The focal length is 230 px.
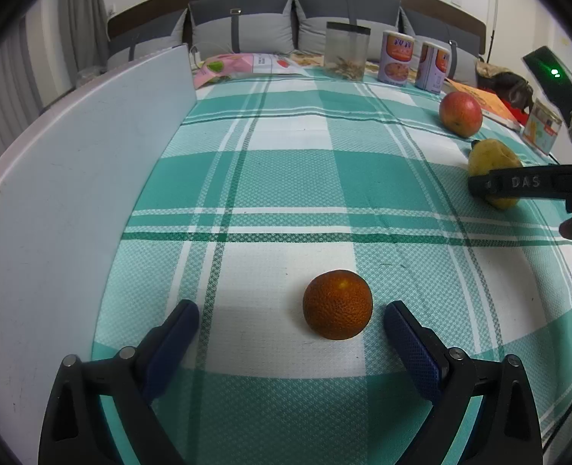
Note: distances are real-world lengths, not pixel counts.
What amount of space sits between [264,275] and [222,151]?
133mm

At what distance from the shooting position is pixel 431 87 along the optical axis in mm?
361

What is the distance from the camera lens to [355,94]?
0.303m

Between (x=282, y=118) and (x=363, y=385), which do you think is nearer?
(x=363, y=385)

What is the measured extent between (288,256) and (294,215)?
31 mm

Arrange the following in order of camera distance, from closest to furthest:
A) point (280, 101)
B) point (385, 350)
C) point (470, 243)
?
1. point (385, 350)
2. point (470, 243)
3. point (280, 101)

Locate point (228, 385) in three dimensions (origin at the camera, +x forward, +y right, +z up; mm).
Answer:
(88, -26, -70)

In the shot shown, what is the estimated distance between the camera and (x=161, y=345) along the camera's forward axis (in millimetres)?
72

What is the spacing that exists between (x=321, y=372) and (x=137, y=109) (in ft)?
0.751

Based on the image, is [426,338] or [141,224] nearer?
[426,338]

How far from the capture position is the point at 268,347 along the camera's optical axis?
10.0 centimetres

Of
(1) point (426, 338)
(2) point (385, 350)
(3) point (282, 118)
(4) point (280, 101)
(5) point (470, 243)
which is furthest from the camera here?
(4) point (280, 101)

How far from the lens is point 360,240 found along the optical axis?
13.6 cm

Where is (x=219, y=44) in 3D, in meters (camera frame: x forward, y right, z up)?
(0.861, -0.334, 0.944)

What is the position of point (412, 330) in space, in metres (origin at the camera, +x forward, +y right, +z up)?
(0.078, 0.051, -0.039)

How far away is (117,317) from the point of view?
0.106m

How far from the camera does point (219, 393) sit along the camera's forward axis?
86 mm

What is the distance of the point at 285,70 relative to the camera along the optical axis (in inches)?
13.92

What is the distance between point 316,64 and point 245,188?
888mm

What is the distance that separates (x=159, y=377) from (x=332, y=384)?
72 millimetres

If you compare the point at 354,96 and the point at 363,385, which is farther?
the point at 354,96

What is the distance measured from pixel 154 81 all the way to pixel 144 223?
14.6 cm

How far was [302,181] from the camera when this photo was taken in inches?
6.72
